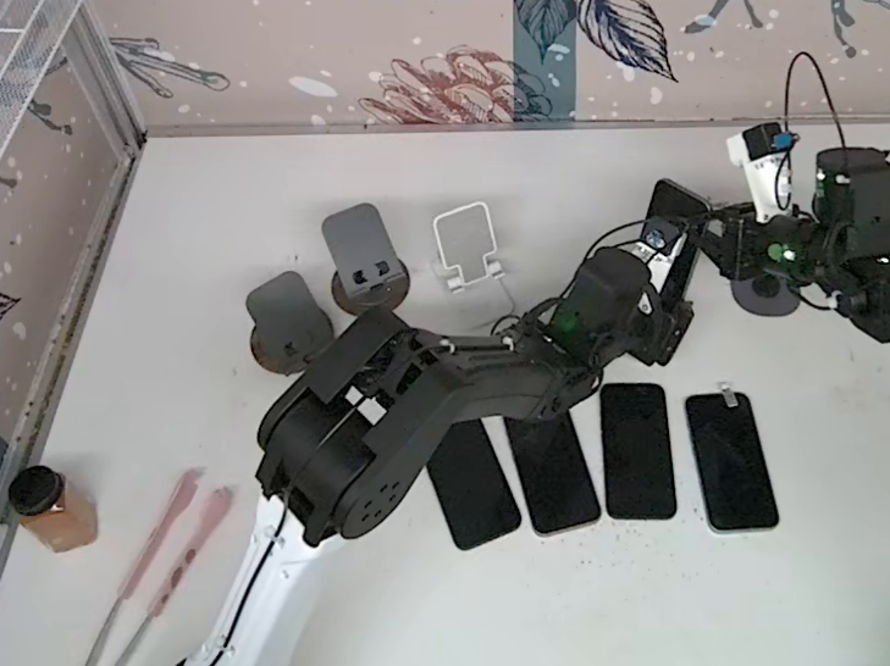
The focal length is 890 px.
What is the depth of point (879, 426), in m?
0.953
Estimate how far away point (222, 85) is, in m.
1.234
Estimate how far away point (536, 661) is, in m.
0.789
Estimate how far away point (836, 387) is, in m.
0.977
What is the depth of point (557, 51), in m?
1.199
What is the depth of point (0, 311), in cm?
98.4
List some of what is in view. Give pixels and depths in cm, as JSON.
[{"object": "wooden round phone stand", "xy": [369, 273], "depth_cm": 101.1}, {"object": "black phone", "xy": [641, 477], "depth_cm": 90.1}, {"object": "black phone", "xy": [725, 438], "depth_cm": 94.3}, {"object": "purple edged phone on stand", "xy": [557, 488], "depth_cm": 89.6}, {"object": "white wire phone stand", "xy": [465, 238], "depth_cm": 99.7}]
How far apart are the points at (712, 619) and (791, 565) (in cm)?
9.3
